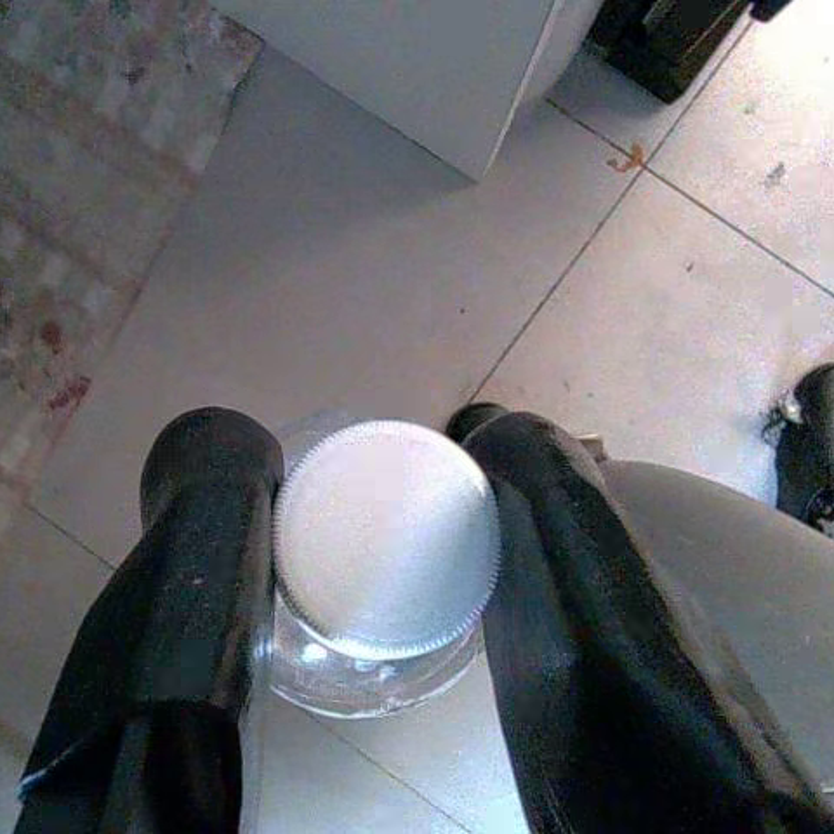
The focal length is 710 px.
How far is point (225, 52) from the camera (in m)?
0.63
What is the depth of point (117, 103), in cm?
64.9
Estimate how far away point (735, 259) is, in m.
0.59
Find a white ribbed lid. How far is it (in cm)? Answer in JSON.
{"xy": [386, 539], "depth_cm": 8.3}
